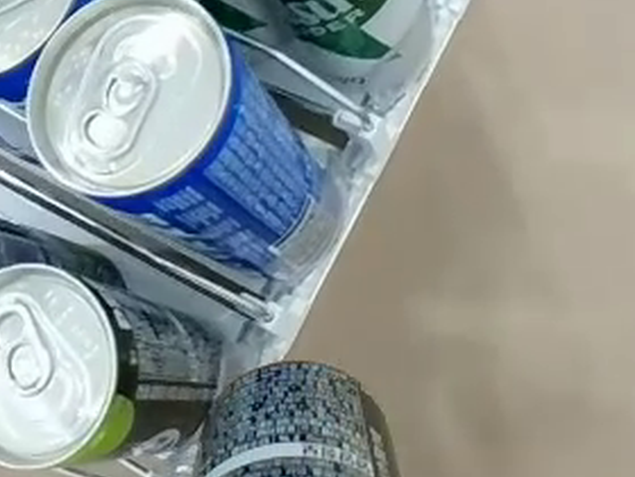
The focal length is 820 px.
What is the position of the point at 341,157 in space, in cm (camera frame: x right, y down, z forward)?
(0.9, -3.1, 31.0)

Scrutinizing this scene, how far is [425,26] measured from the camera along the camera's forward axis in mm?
295

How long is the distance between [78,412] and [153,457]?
0.402 feet

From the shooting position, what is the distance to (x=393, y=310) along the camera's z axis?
0.31 metres

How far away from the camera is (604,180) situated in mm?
302

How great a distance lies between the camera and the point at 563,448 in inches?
11.27

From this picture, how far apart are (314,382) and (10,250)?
10.4 centimetres

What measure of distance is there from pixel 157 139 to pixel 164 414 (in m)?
0.09

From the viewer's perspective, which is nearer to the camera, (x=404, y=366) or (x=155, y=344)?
(x=155, y=344)

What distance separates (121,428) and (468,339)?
0.481 ft

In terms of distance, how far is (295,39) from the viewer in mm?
278

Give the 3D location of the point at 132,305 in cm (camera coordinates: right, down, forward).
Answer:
(-5.0, 1.8, 21.8)

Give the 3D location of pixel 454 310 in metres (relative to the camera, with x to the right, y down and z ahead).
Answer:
(0.052, 0.026, 0.304)

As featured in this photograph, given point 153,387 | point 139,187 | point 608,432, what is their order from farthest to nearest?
point 608,432 → point 153,387 → point 139,187

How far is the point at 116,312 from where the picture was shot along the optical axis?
0.661 feet

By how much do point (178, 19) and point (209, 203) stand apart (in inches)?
1.82

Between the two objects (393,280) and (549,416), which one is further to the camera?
(393,280)

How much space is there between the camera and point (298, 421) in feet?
0.52

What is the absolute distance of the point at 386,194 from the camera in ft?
1.04

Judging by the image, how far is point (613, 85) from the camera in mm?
308

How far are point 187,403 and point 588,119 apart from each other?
0.19m

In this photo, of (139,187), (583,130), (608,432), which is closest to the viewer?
(139,187)
